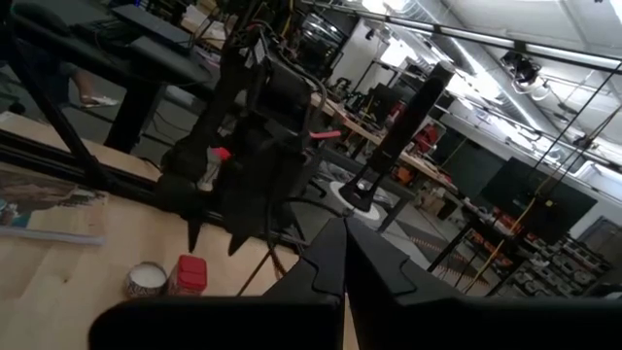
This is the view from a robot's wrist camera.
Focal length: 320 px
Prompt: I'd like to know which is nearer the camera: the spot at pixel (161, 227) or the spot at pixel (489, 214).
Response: That would be the spot at pixel (161, 227).

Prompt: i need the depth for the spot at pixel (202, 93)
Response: That's 1062 millimeters.

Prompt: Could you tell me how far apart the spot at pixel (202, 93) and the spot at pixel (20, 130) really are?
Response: Straight line: 498 millimeters.

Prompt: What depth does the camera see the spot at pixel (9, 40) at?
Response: Estimated at 508 millimeters.

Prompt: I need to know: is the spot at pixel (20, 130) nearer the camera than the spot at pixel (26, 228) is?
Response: No.

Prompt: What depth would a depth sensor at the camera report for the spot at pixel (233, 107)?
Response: About 639 millimeters.

